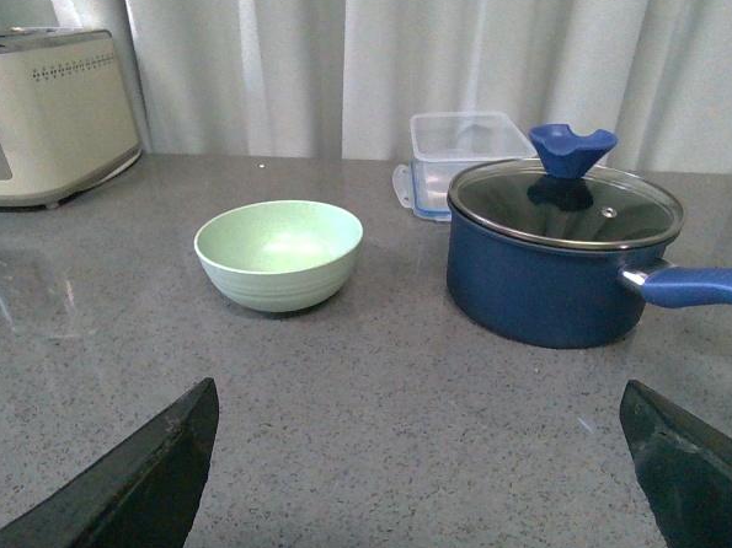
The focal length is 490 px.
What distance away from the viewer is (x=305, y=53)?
26.53 inches

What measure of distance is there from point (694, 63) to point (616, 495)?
627 mm

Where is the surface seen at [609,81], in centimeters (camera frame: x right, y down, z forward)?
(32.1, -25.4, 64.3)

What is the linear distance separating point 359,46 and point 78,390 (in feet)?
1.77

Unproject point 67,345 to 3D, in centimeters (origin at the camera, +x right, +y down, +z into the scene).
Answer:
(-21.9, 5.3, 35.7)

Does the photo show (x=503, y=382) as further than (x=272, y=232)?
No

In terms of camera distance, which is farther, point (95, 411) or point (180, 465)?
point (95, 411)

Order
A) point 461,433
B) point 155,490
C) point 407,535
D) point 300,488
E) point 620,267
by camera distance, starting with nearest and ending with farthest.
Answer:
point 155,490 < point 407,535 < point 300,488 < point 461,433 < point 620,267

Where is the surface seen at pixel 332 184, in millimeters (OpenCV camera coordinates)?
(-44, -117, 648)

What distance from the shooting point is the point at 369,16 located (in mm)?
636

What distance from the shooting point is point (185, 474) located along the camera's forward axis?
8.4cm

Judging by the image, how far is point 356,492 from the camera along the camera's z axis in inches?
9.70

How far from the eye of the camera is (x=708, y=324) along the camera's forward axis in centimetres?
36.7

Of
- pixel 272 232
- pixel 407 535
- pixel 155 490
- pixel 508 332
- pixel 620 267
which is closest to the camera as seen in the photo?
pixel 155 490

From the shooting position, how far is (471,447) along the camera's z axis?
269mm

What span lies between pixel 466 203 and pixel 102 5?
60.6cm

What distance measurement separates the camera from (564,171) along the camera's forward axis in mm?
341

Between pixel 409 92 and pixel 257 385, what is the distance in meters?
0.52

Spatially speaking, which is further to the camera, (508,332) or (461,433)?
(508,332)

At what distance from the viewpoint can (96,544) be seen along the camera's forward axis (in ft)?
0.20

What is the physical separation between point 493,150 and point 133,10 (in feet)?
1.71

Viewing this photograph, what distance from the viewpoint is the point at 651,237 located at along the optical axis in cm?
30.2

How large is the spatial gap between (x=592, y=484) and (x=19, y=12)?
0.89 meters
